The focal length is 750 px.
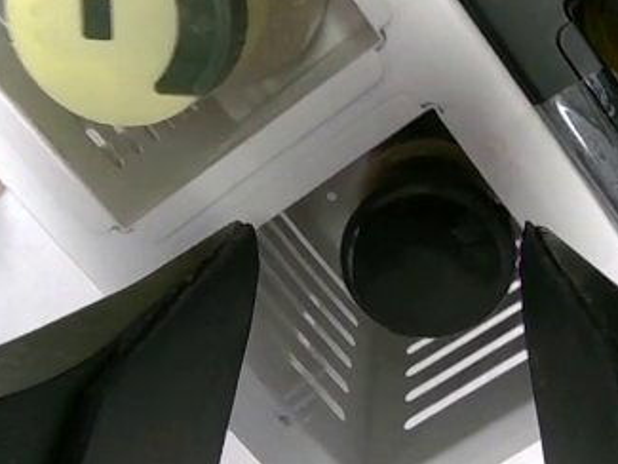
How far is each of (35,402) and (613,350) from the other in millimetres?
59

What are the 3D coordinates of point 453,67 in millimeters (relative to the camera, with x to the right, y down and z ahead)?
(31, -35, 153)

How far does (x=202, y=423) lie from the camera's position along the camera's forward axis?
11.8 centimetres

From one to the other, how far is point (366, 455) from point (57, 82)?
12.2 centimetres

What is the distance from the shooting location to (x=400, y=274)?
0.556 feet

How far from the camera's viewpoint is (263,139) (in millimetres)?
165

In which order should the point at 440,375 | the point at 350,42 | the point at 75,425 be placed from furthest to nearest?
the point at 440,375 → the point at 350,42 → the point at 75,425

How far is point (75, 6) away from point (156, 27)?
0.056 ft

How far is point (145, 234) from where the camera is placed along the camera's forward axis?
0.178 metres

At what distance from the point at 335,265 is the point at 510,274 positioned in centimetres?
11.6

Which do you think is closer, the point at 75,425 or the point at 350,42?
the point at 75,425

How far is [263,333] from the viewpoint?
202mm

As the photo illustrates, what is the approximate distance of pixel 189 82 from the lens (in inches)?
6.29

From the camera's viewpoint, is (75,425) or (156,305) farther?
(156,305)

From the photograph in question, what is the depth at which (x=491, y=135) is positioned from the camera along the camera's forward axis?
157 mm

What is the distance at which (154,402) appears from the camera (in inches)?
3.84

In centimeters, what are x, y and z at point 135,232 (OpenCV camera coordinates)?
(-3.9, 0.0, 17.8)

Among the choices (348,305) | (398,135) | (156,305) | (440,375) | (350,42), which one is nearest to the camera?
(156,305)

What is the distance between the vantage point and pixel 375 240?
0.551ft

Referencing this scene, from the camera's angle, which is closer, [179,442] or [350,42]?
[179,442]

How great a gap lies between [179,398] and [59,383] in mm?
32

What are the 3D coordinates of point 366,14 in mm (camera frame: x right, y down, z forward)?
(12, -45, 150)

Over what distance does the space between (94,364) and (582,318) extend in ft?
0.190
